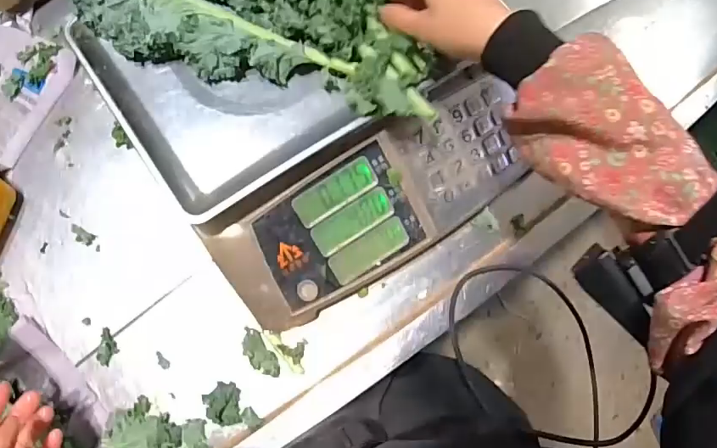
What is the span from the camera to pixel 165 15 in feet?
1.284

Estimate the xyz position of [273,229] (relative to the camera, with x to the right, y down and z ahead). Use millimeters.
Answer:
(-69, 4, 420)

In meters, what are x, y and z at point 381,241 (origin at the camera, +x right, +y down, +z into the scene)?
(0.020, 0.015, 0.459)

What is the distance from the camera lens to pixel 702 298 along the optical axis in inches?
9.30

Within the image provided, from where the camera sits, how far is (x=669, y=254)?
0.876 ft

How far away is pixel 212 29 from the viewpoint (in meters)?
0.385

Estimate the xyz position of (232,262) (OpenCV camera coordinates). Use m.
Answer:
(-0.102, 0.030, 0.416)

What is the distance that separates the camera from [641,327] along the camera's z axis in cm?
30.2

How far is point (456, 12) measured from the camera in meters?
0.328

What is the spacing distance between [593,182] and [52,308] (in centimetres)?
48.5

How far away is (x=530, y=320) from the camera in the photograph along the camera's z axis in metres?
1.328

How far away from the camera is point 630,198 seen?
26.7 cm

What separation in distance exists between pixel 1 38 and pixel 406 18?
0.504m

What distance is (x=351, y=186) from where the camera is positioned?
0.440 m
